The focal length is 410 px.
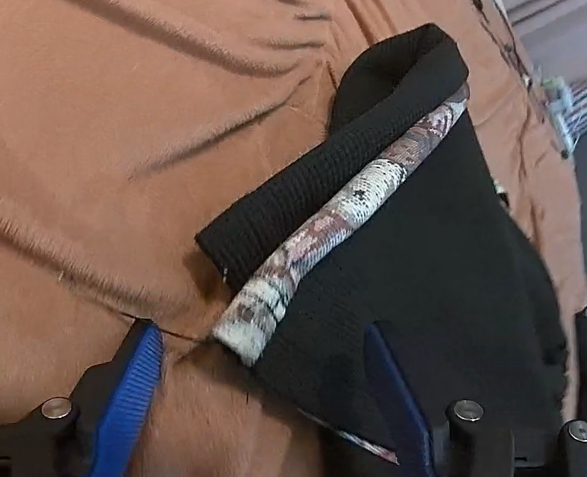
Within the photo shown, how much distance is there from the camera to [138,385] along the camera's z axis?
8.9 centimetres

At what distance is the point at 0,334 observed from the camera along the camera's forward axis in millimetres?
76

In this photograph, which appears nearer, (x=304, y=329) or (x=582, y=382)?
(x=304, y=329)

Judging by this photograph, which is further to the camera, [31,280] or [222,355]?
[222,355]

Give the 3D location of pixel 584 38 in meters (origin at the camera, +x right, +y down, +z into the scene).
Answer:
(1.241, -0.800, 1.272)

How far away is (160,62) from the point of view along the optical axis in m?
0.135

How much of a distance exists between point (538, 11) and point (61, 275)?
5.884ft

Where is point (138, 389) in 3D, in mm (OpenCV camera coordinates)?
(-36, 36, 89)

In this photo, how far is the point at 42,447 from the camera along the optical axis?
59 mm

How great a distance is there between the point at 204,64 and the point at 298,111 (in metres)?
0.052

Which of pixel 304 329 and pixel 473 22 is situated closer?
pixel 304 329

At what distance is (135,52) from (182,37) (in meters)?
0.025

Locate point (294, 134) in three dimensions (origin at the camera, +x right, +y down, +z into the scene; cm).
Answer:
(0.1, -4.5, 17.9)

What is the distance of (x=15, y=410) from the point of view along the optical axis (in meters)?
0.074

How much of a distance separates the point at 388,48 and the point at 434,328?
14.3cm

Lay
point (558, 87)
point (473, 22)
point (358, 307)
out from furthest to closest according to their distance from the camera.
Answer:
point (558, 87) > point (473, 22) > point (358, 307)

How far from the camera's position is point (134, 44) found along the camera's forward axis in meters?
0.128

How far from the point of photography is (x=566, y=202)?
2.173 feet

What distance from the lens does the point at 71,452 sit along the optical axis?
6.3cm

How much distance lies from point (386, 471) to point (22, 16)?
0.655 feet

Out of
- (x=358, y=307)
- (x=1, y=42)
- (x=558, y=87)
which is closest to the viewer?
(x=1, y=42)

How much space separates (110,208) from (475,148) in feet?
0.599

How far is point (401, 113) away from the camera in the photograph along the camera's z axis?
15.6 cm
